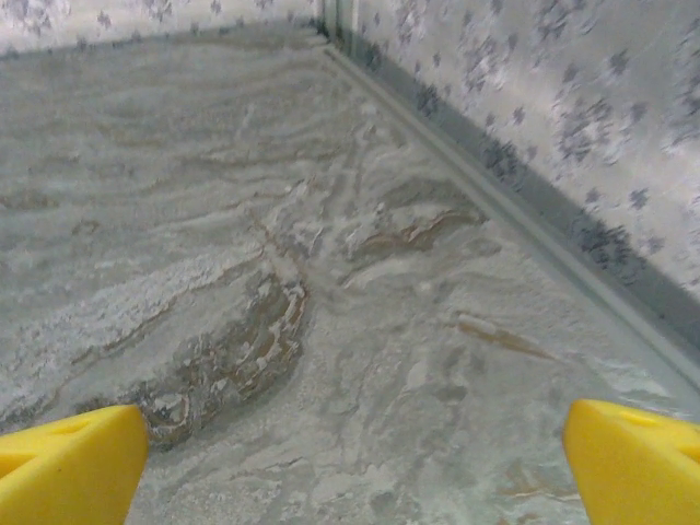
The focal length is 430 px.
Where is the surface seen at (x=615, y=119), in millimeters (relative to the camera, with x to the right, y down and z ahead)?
(174, -94, 278)

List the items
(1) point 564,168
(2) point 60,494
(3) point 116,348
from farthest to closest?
(1) point 564,168
(3) point 116,348
(2) point 60,494

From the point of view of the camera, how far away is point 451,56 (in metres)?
0.398

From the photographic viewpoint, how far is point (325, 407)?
7.38 inches

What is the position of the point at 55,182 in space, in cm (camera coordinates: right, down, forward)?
(-19.7, -5.4, 28.1)

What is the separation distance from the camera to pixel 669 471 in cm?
6.5

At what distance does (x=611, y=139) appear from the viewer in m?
0.285

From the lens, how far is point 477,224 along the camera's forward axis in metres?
0.274

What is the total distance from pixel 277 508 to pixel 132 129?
0.966ft

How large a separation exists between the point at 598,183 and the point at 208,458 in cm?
30.3

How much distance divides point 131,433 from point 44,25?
1.621ft

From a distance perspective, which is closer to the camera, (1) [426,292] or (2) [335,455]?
(2) [335,455]

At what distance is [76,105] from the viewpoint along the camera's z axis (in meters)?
0.348

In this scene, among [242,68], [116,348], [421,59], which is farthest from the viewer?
[421,59]

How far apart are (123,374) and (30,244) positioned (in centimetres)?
11.3

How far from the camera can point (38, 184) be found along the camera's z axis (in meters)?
0.279

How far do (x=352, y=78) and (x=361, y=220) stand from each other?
20.2 centimetres

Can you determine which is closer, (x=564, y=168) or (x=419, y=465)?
(x=419, y=465)

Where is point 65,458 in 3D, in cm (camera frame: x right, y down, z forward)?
(-4.7, 3.2, 7.0)

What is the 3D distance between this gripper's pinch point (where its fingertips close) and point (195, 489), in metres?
0.106

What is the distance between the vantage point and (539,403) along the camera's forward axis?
0.634 ft

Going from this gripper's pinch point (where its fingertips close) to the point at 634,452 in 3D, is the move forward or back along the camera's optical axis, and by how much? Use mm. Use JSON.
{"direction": "back", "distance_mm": 21}

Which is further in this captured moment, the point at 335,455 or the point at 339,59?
the point at 339,59

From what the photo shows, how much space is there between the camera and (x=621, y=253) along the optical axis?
30.1 centimetres

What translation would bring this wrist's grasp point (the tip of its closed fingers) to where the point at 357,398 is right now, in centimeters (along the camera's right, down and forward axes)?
(0.1, 2.5, 9.8)

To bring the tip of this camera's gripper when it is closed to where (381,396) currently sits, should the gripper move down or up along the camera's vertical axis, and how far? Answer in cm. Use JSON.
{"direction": "down", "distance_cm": 2.5}

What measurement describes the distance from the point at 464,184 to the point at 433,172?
2.4 centimetres
